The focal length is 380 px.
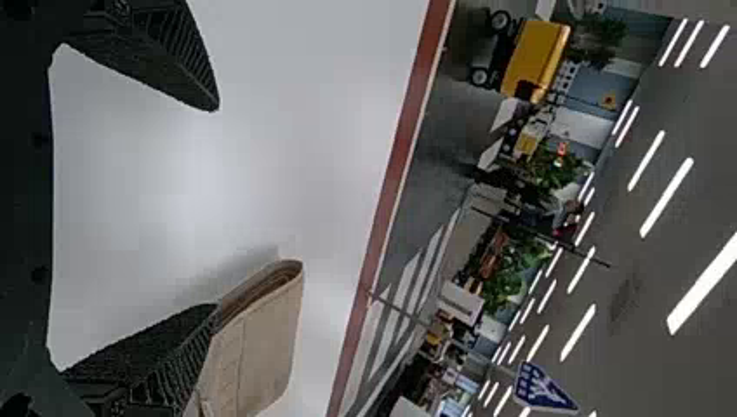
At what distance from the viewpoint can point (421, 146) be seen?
11.181 feet

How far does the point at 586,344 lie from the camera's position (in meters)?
5.803

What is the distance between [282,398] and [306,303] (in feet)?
0.640

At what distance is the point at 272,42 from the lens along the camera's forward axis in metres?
0.289

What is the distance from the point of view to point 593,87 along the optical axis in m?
11.651

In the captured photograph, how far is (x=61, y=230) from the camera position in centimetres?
20.9

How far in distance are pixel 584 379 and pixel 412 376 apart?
4.150 metres

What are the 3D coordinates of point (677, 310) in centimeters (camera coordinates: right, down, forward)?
(303.3, 101.6, 366.2)

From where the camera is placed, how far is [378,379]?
6.215 m

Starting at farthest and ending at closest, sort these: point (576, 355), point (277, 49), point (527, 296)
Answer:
point (527, 296)
point (576, 355)
point (277, 49)

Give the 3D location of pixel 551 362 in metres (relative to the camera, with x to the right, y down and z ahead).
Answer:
(3.485, 2.956, 7.104)

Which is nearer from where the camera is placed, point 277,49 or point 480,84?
point 277,49

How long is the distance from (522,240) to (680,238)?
19.067 ft

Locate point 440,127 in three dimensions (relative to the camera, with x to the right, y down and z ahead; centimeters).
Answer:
(71.3, -78.6, 372.7)

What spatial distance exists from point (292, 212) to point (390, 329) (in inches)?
209.42

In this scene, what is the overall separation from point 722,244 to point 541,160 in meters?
5.895

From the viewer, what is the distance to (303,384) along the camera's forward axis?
0.677 m

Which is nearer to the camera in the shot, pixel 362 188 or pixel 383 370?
pixel 362 188

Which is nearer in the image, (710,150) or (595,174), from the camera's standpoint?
(710,150)

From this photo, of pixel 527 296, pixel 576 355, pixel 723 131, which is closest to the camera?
pixel 723 131

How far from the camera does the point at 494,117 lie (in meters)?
6.173

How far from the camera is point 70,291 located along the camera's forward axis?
0.747 feet

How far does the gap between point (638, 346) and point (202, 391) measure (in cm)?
525.9
